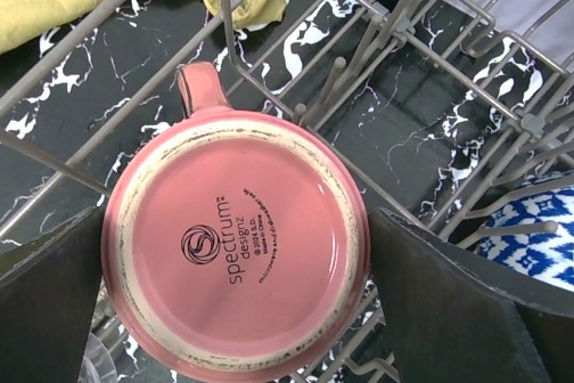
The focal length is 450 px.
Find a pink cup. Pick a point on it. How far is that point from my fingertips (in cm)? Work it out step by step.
Where the fingertips would meet: at (235, 218), depth ≈ 14.9 cm
Pink cup: at (234, 235), depth ≈ 13.8 cm
Forward = object depth - fingertip depth = 13.8 - 14.9 = -1.1 cm
Right of the fingertips ≈ 0.0 cm
Down from the fingertips ≈ 0.4 cm
Distance = √(forward² + right² + down²) = √((-1.1)² + 0.0² + 0.4²) = 1.2 cm
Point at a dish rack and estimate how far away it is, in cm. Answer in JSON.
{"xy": [538, 138], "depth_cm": 25.7}
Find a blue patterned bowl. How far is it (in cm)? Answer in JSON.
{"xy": [563, 258], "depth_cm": 20.3}
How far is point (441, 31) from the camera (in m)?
0.320
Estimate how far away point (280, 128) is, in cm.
14.3
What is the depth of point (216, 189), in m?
0.140
